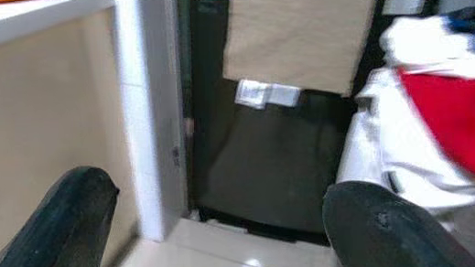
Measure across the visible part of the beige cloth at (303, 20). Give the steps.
Actual size ≈ 30.6 cm
Endpoints: (230, 14), (369, 26)
Apparent size = √((369 - 230)² + (26 - 14)²) = 140 px
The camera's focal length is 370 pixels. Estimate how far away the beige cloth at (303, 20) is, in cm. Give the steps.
Distance from the camera = focal length × actual size / apparent size = 370 × 30.6 / 140 = 80.9 cm
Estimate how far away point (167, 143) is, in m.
1.026
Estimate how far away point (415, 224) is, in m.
0.071
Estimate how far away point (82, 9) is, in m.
0.730
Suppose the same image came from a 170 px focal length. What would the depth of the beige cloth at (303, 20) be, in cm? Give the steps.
Distance from the camera = focal length × actual size / apparent size = 170 × 30.6 / 140 = 37.2 cm
